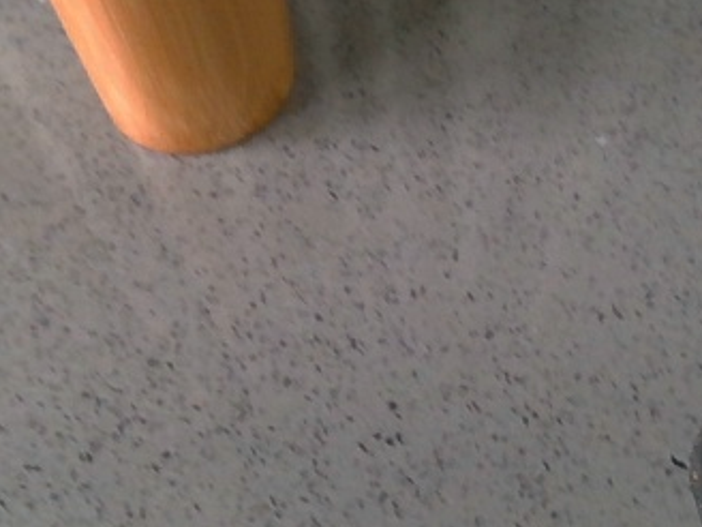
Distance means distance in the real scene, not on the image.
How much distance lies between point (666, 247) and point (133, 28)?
19.1 centimetres

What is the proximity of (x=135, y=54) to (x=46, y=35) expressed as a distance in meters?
0.110

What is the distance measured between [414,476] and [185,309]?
0.317 feet

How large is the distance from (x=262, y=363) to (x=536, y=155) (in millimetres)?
125

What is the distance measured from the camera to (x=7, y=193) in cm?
32.4

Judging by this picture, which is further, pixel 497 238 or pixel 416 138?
pixel 416 138

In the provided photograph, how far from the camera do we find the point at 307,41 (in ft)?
1.146

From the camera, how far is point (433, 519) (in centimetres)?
25.9

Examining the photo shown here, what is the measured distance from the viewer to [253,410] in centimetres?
27.8

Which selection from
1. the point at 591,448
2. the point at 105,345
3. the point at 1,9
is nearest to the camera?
the point at 591,448

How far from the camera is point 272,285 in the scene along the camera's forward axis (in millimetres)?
299

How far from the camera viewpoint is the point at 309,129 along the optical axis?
1.079ft

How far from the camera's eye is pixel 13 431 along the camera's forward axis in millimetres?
278

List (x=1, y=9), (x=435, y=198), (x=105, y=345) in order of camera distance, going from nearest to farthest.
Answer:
1. (x=105, y=345)
2. (x=435, y=198)
3. (x=1, y=9)

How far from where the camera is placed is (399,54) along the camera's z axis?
342 millimetres

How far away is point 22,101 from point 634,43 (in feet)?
0.811

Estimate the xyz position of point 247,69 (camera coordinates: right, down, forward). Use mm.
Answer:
(-37, -69, 301)

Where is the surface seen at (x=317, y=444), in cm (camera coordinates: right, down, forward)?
(-1.1, 5.7, 27.1)

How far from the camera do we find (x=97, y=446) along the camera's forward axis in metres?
0.274

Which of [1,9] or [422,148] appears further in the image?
[1,9]

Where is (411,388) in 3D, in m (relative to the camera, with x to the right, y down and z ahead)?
(0.019, 0.040, 0.278)

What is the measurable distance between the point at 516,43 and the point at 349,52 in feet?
0.216

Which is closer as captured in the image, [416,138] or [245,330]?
[245,330]
